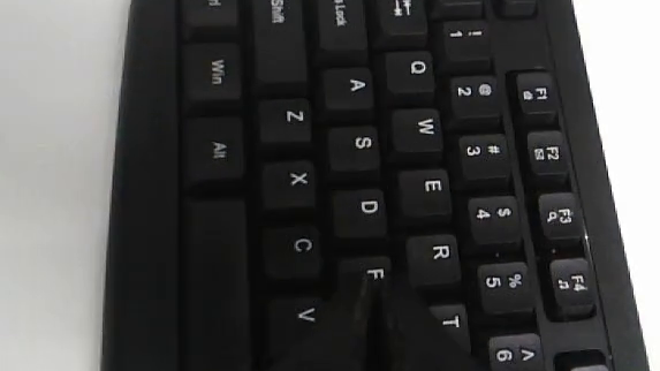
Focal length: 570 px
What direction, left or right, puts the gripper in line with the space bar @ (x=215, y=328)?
Left

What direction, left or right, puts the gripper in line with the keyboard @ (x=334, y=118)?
Left

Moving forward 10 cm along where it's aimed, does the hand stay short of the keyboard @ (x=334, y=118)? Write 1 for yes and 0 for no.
0

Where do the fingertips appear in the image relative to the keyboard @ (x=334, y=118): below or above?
Below

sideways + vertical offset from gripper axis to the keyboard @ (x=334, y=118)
Left 1.1 cm, up 3.4 cm

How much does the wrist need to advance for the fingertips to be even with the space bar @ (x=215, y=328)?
2.3 cm

